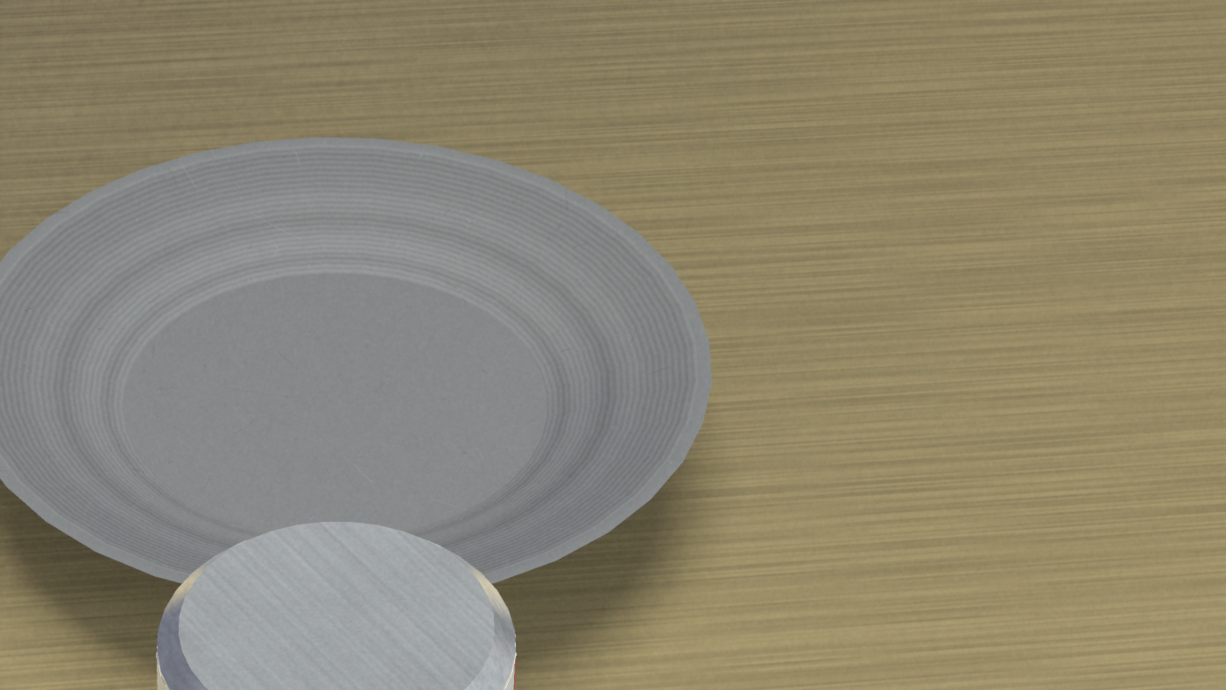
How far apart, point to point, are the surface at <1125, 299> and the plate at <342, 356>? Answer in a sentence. Between the surface at <1125, 299> and the plate at <342, 356>, the distance is 8.0 in.
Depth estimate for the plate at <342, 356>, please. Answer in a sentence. The photo places the plate at <342, 356> at a depth of 39.0 in.
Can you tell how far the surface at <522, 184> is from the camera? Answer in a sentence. The estimated depth of the surface at <522, 184> from the camera is 40.5 in.
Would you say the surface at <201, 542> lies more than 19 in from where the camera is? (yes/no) Yes.
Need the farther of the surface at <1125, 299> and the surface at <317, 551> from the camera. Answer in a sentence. Between the surface at <1125, 299> and the surface at <317, 551>, the more distant from the lens is the surface at <1125, 299>.
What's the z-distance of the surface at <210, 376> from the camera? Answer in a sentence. Seen from the camera, the surface at <210, 376> lies at a depth of 38.7 in.
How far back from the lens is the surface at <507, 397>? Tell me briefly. The surface at <507, 397> is at a depth of 38.7 in.
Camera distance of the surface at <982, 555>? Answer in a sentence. The estimated depth of the surface at <982, 555> from the camera is 37.4 in.
